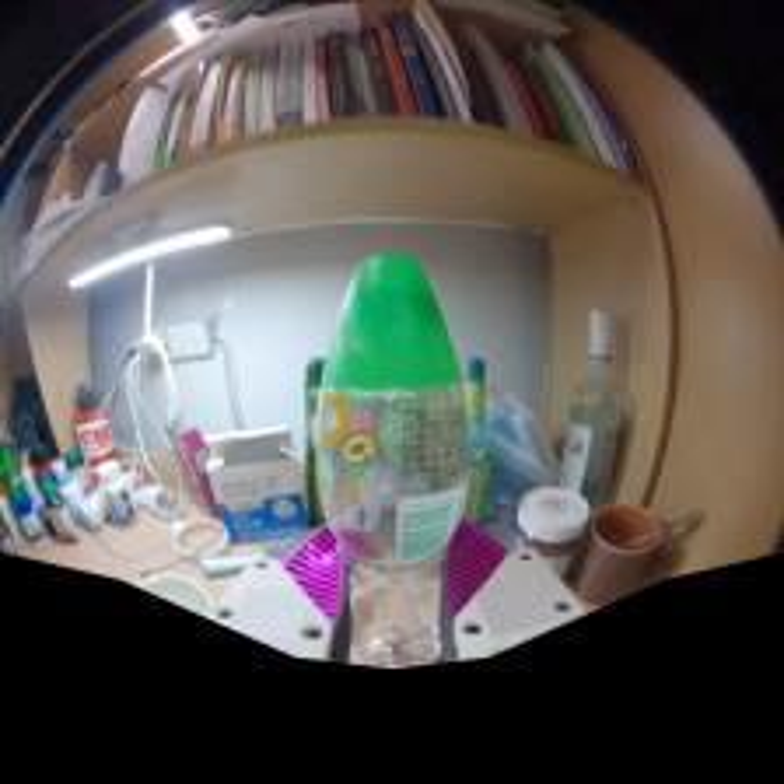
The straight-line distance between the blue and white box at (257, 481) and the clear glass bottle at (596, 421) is 42.6 cm.
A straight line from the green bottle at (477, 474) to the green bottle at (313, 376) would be 24.0 cm long.
